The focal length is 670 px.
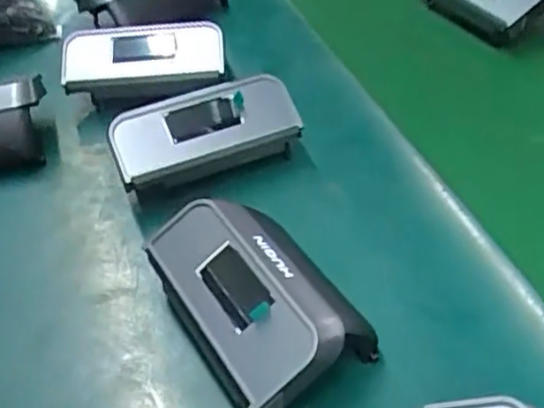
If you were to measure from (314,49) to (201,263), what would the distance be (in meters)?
0.167

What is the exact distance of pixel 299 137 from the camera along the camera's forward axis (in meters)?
0.275

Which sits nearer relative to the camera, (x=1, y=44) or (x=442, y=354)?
(x=442, y=354)

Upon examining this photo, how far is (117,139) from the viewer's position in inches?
10.34

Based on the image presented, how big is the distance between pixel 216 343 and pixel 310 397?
33mm

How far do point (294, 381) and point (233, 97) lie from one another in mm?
127

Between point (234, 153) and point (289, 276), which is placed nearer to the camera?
point (289, 276)

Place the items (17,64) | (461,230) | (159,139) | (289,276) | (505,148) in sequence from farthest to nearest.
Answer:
(505,148), (17,64), (159,139), (461,230), (289,276)

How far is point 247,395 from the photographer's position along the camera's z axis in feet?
0.599

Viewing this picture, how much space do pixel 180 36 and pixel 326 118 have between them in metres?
0.087

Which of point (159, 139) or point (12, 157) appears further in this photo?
point (12, 157)

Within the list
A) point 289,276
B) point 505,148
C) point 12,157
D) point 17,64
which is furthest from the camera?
point 505,148

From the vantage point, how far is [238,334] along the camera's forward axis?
0.649 ft

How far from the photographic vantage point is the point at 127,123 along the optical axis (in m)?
0.265

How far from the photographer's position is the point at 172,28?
31.4 cm

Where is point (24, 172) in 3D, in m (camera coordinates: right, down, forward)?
(-0.107, -0.014, 0.292)

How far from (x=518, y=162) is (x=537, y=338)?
0.456 metres

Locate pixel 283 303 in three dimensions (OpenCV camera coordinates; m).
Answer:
(0.003, 0.029, 0.196)

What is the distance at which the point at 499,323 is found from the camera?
20.4 cm

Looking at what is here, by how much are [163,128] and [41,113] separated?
78mm

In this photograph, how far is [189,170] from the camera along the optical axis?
0.862 ft

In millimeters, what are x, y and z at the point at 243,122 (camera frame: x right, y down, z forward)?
(-11, -32, 267)

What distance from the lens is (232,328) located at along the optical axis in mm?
200
